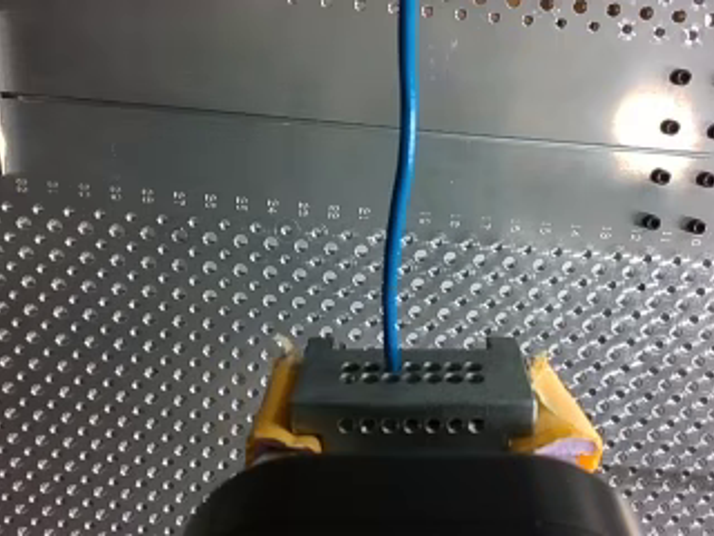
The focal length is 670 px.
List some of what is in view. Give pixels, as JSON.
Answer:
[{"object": "blue cable", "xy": [404, 202]}]

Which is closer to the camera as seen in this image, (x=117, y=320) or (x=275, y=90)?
(x=275, y=90)

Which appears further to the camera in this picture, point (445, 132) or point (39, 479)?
point (39, 479)

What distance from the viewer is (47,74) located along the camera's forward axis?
0.429m

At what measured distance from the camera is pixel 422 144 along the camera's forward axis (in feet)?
1.397

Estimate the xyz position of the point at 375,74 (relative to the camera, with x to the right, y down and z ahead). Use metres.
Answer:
(0.012, -0.118, 0.416)

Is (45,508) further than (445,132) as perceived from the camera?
Yes

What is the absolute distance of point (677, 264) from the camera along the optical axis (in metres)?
0.439

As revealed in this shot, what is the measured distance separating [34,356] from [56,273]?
0.064 m

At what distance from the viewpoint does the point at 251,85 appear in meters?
0.423

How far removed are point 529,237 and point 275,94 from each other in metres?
0.187

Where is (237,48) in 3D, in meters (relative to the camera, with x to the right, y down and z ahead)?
(-0.072, -0.133, 0.417)

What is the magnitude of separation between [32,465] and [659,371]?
458mm

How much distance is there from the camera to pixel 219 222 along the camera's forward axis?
448 millimetres

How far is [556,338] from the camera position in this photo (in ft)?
1.501

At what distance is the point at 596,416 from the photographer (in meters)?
0.472

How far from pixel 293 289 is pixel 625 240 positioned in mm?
224

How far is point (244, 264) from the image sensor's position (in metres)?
0.455
